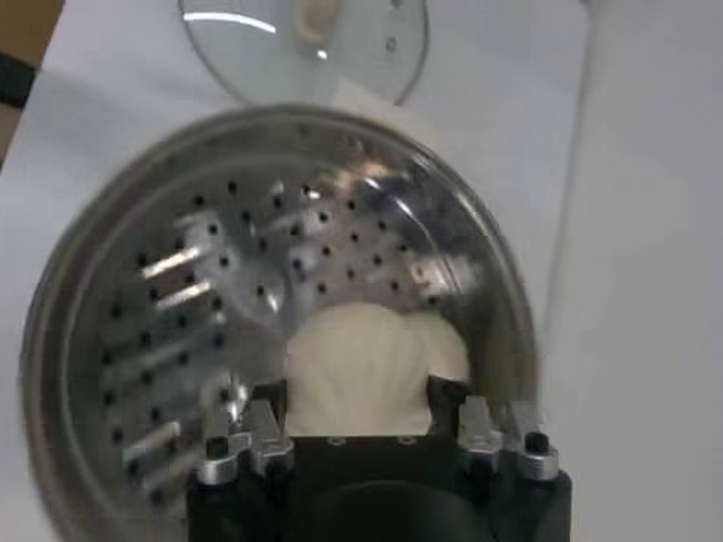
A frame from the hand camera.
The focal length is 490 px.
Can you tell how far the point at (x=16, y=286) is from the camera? The point at (x=16, y=286) sits about 40.9 centimetres away.
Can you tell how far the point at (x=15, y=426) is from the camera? The point at (x=15, y=426) sits about 39.4 centimetres away.
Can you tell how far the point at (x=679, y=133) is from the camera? The point at (x=679, y=133) sits about 52.4 centimetres away.
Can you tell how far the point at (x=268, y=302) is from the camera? The point at (x=268, y=302) sits about 33.3 centimetres away.
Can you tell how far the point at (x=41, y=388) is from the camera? The point at (x=41, y=388) sits about 22.9 centimetres away.
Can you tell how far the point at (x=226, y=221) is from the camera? The point at (x=226, y=221) sits about 32.8 centimetres away.
